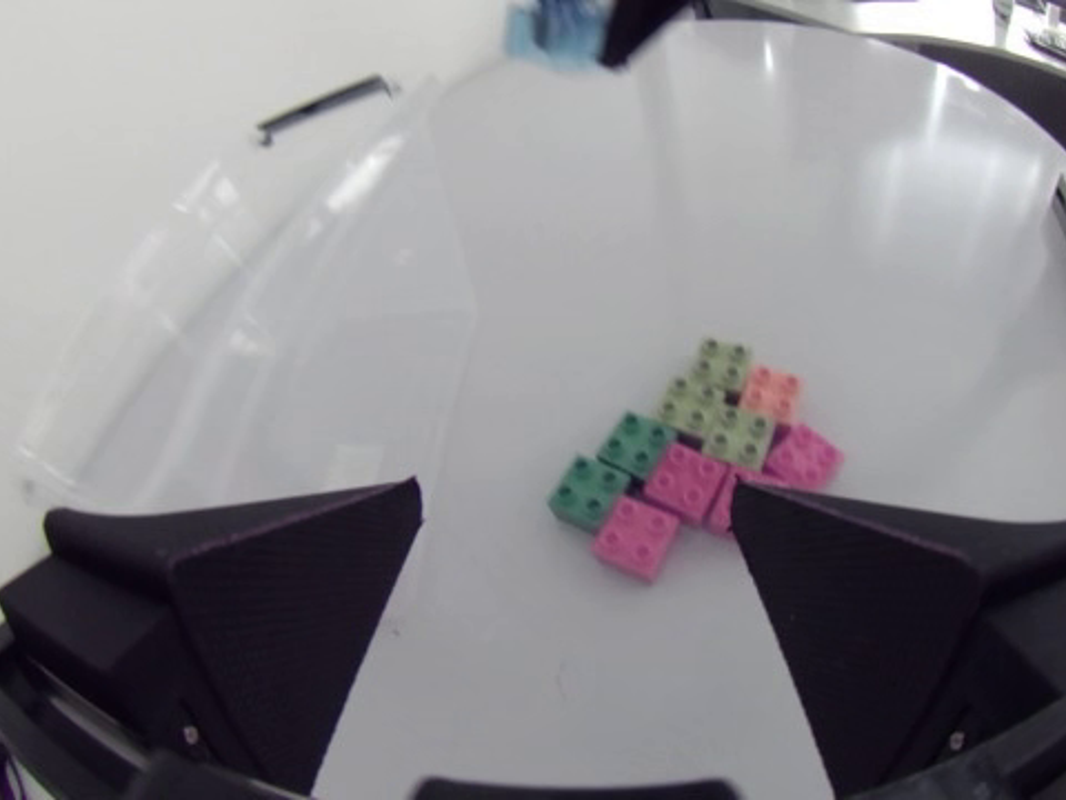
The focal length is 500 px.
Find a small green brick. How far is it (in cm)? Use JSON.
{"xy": [636, 443], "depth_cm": 25.5}
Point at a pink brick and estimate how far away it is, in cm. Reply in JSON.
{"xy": [631, 543], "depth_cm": 22.1}
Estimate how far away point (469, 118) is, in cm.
64.2
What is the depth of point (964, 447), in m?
0.224
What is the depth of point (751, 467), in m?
0.232
